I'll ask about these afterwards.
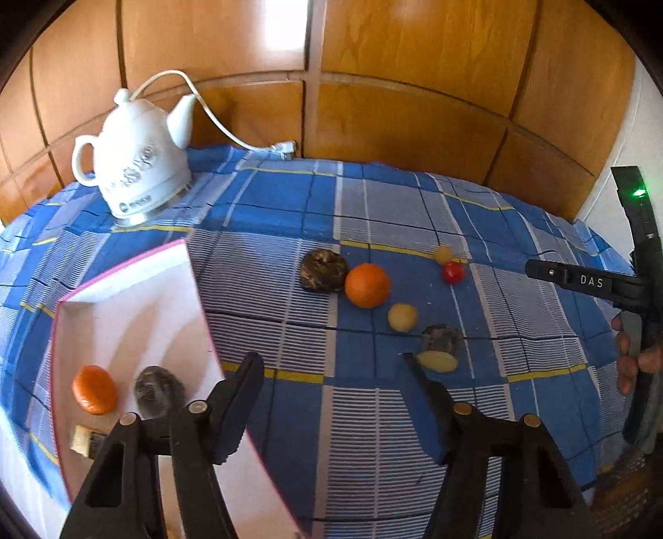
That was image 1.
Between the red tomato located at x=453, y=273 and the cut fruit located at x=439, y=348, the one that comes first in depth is the cut fruit.
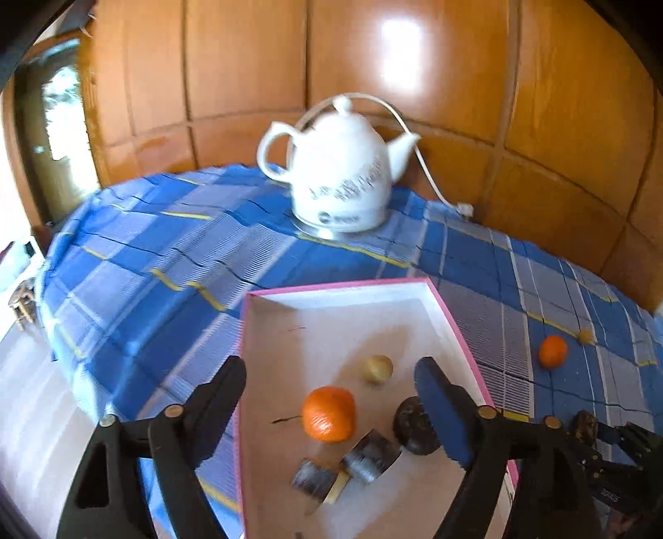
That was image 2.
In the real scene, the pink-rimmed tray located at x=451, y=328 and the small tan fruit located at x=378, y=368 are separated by 7.9 centimeters, point to point.
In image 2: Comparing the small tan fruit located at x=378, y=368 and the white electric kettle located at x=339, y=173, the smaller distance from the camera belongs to the small tan fruit.
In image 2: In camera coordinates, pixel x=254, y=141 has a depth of 52.7 centimeters.
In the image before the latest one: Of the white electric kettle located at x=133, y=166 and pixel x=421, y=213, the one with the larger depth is pixel x=421, y=213.
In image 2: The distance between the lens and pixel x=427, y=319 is 25.1 centimeters.
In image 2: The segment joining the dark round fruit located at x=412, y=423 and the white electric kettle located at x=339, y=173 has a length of 28.3 centimeters.
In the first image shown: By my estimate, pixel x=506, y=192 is 45.1 centimeters from the camera.
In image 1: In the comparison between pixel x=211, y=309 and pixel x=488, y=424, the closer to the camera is pixel x=488, y=424.
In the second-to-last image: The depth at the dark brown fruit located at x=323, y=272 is 22.7 centimeters.
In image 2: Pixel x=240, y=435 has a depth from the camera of 14.6 centimeters.
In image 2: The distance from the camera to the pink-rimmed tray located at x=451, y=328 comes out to 21.4 centimeters.
